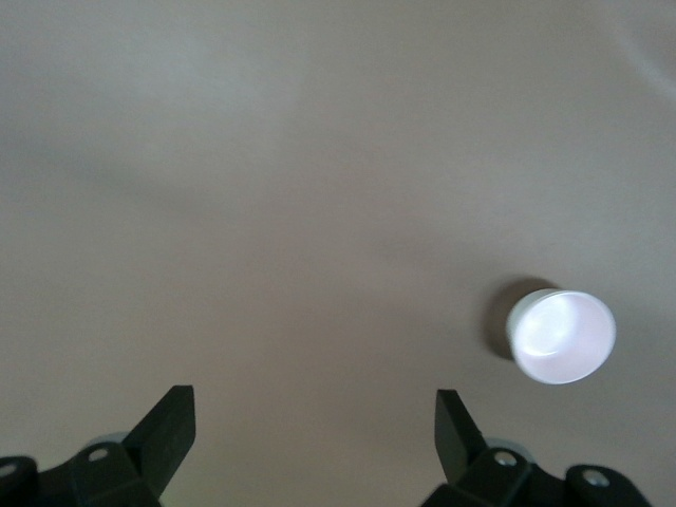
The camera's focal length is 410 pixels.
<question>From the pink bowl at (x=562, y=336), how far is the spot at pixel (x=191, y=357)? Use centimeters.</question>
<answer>roughly 48.2 centimeters</answer>
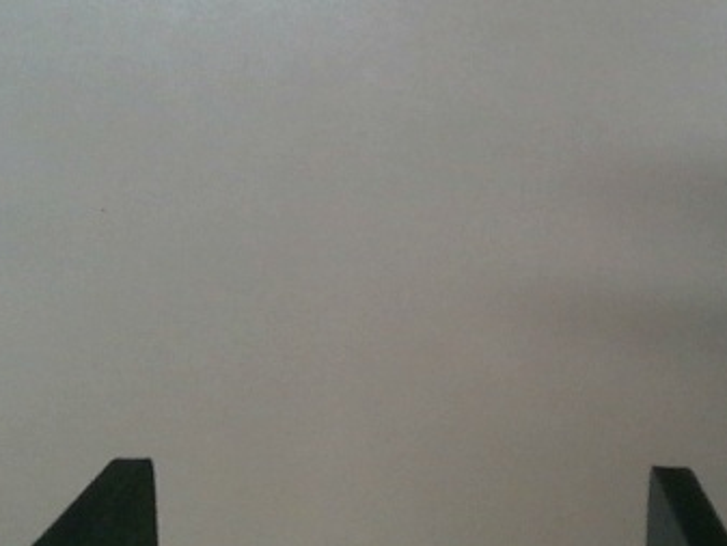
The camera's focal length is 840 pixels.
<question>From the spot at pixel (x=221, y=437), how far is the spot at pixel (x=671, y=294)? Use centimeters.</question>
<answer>roughly 36.8 centimeters</answer>
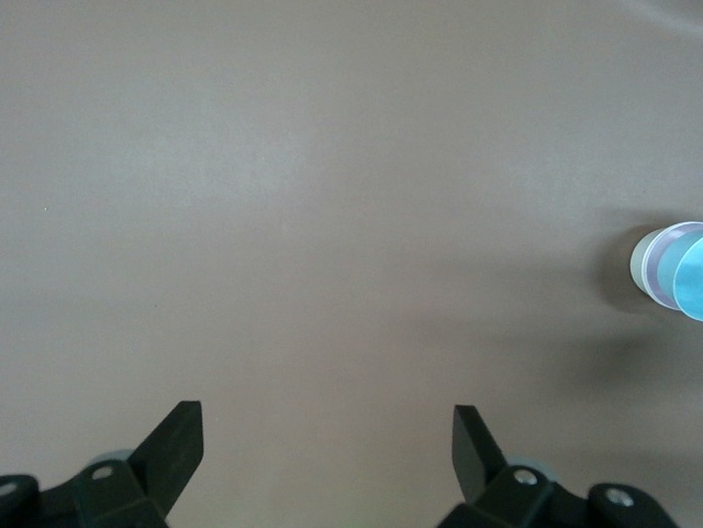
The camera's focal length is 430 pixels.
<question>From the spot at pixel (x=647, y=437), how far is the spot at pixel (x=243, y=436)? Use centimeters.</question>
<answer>roughly 61.9 centimeters</answer>
